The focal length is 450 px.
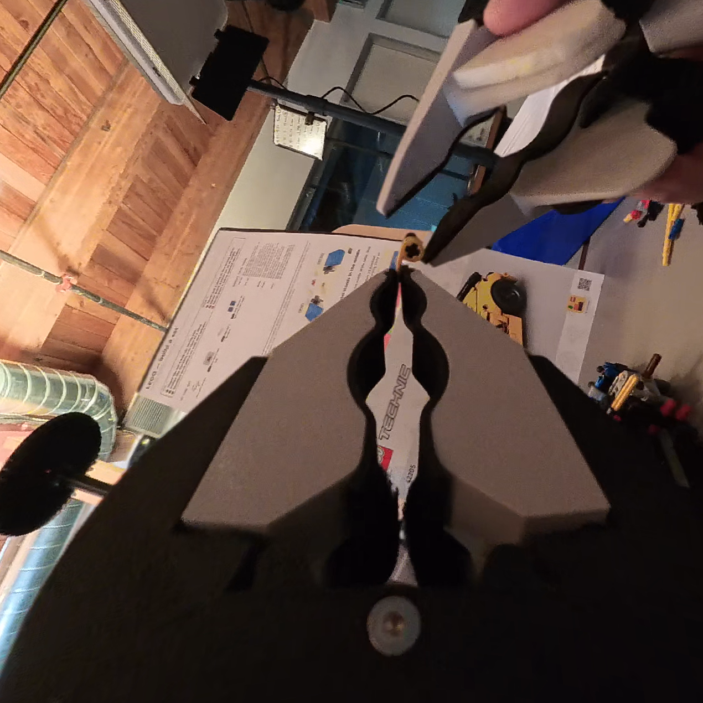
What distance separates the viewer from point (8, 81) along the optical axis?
2.433m

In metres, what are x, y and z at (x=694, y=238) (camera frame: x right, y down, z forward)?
(0.237, -0.078, 0.272)

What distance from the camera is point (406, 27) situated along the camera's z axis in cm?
458.6

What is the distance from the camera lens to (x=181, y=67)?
0.696 m

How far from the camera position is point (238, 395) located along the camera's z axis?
0.090 metres

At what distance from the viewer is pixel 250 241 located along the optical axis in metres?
0.696

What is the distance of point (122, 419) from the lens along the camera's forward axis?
4039mm

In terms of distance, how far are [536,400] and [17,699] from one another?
0.080 meters

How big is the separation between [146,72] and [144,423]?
3754 mm

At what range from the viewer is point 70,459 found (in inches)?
67.11

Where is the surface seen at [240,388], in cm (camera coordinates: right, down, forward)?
(-2.0, 0.7, 9.2)

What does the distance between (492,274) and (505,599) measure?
0.436 m

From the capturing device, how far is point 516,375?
8.8cm

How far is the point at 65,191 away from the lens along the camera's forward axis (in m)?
3.050

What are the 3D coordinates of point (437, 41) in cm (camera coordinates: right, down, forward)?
(97.0, -339.6, 450.1)
